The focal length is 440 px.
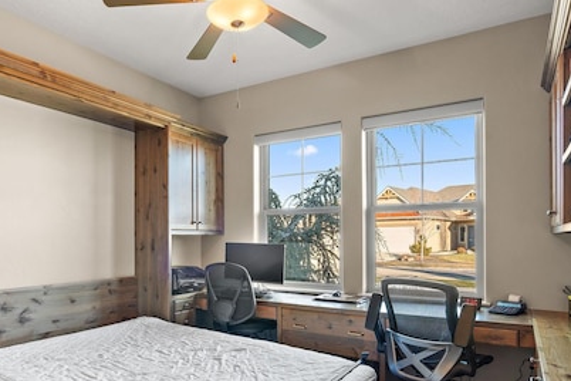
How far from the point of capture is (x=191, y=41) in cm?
342

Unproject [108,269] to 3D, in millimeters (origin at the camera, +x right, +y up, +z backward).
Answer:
(-1479, -659, -3447)

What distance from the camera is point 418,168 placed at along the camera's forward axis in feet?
12.3

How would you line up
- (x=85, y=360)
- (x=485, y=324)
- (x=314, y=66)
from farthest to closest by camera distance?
(x=314, y=66)
(x=485, y=324)
(x=85, y=360)

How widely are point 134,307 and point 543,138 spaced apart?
3.36 meters

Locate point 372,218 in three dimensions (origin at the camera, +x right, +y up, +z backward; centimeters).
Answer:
(73, -25, -384)

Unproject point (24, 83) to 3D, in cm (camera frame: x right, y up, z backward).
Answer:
(-161, 66, -260)

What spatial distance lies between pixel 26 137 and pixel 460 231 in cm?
331

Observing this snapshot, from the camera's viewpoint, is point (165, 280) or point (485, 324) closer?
point (485, 324)

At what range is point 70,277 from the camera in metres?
3.14

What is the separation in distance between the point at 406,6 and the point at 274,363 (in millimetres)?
2403

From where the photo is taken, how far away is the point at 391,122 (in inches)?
148

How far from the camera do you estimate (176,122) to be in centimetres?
379

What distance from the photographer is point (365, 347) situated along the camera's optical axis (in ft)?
10.0

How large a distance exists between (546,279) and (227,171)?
9.26ft

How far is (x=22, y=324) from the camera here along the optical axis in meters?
2.69

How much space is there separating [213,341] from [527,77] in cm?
283

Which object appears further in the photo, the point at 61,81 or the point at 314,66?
the point at 314,66

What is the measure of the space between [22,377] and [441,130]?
3356 millimetres

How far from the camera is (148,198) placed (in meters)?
3.70

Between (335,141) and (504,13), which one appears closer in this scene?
(504,13)

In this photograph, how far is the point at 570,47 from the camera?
7.94 ft

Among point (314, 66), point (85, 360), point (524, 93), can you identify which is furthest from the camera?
point (314, 66)
